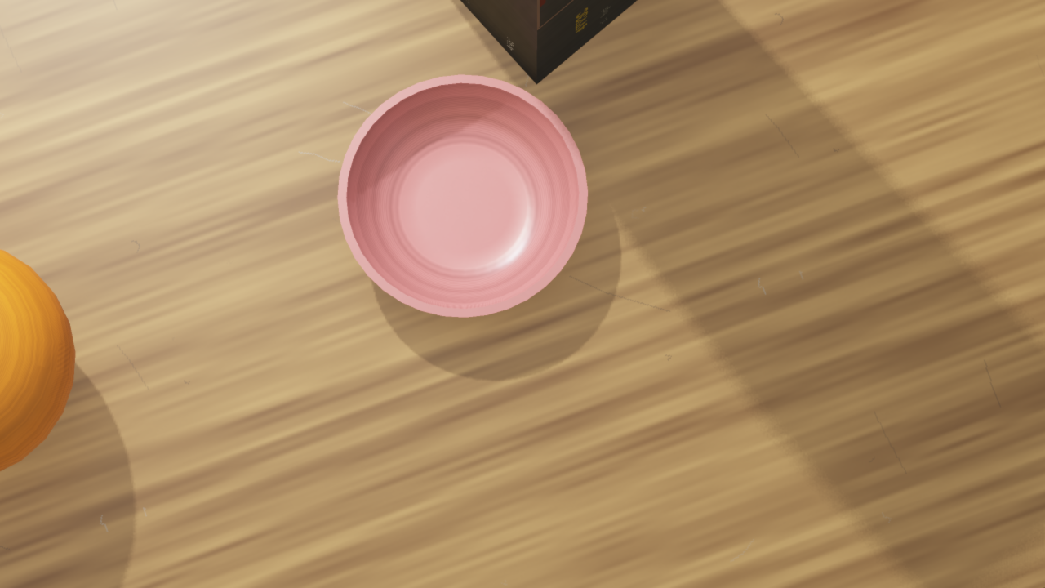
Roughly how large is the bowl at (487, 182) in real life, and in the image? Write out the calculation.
Actual span ~ 8.5 cm
Endpoints: (352, 251), (573, 140)
Apparent span = sqrt((573 - 352)**2 + (251 - 140)**2) = 247 px
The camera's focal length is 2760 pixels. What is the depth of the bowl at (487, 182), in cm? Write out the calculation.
Depth = focal length * actual span / apparent span = 2760 * 8.5 / 247 = 95.0 cm
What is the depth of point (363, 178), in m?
0.954
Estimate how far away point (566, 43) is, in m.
0.957
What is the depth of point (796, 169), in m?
0.968
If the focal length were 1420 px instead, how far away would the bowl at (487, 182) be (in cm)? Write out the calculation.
Depth = focal length * actual span / apparent span = 1420 * 8.5 / 247 = 48.9 cm
